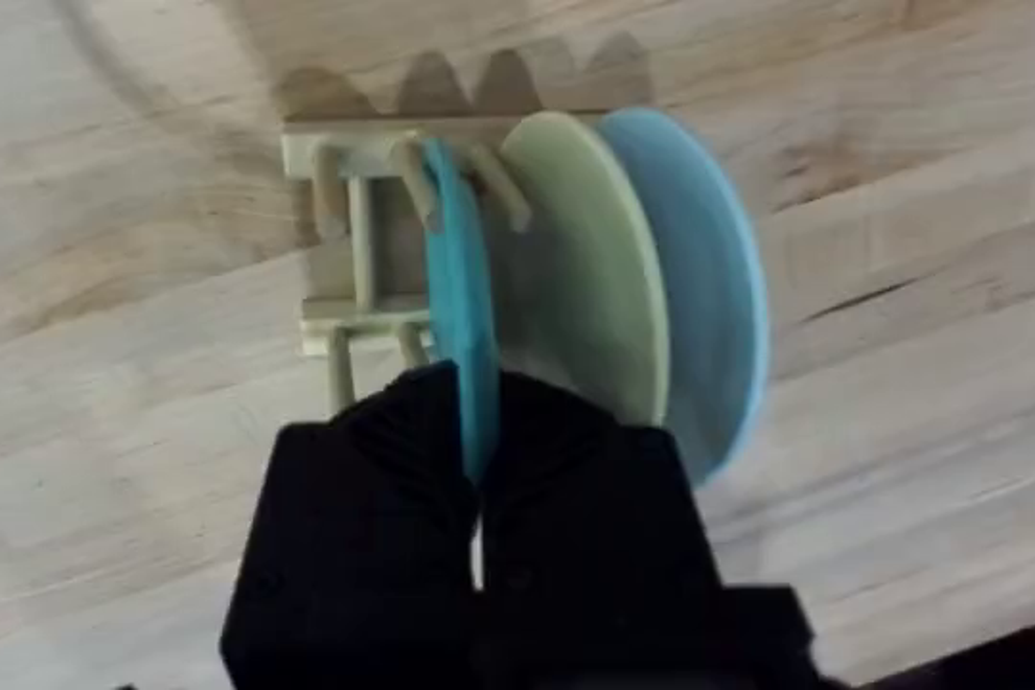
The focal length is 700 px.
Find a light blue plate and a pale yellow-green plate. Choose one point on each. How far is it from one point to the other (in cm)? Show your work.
Light blue plate: at (687, 194), depth ≈ 17.8 cm
Pale yellow-green plate: at (581, 315), depth ≈ 19.7 cm
Offset in the image plane ≈ 3.8 cm
Depth offset = 19.7 − 17.8 = 1.9 cm
Total distance = √(offset in the image plane² + depth offset²) = √(3.8² + 1.9²) = 4.2 cm
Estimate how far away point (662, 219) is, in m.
0.187
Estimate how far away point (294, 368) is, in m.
0.278
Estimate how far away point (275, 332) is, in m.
0.267
